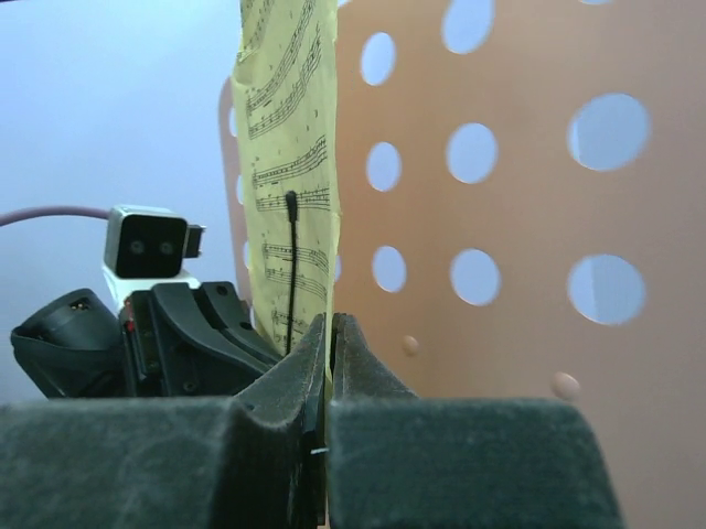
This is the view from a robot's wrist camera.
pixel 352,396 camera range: 79 millimeters.
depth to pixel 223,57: 604 millimeters.
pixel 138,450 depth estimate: 31 millimeters.
